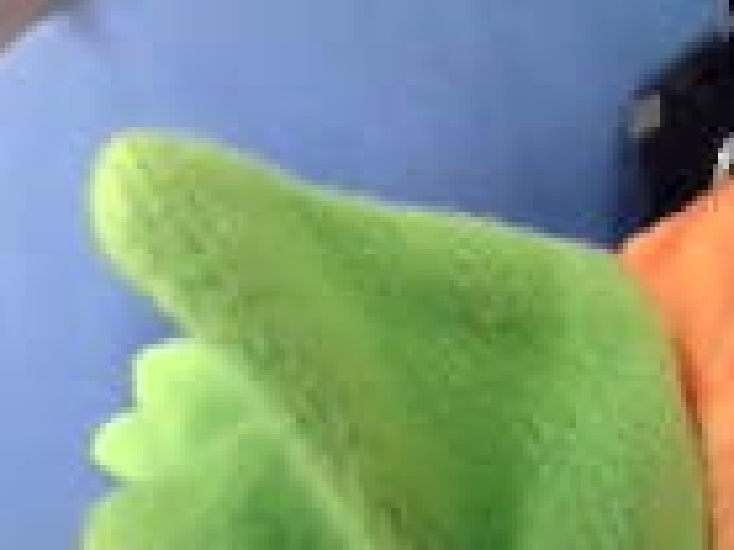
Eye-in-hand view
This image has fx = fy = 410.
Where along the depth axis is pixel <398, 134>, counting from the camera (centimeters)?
About 10.6 cm
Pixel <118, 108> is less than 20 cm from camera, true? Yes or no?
Yes
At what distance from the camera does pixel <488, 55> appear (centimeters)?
About 10.5 cm
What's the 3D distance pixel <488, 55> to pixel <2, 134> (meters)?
About 0.187 m
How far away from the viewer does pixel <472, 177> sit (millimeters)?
About 103 mm
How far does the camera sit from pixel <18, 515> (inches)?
About 4.1 in
